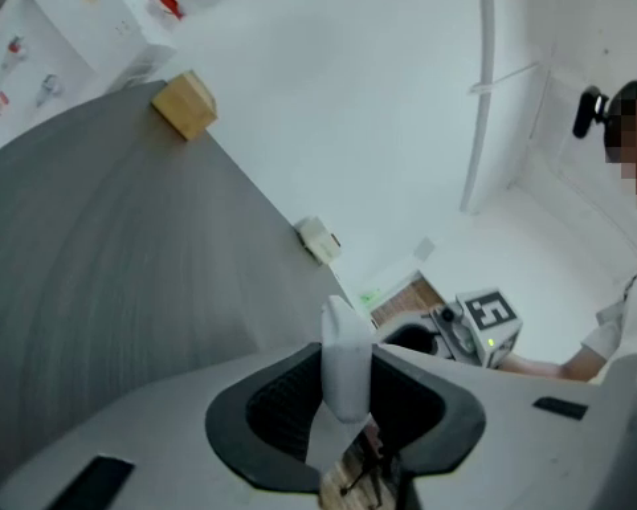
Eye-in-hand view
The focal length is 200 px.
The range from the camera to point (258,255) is 15.0 inches.
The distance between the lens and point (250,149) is 25.0 inches.
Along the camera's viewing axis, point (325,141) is 28.3 inches out.
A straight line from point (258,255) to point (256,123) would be 19.0 inches long.
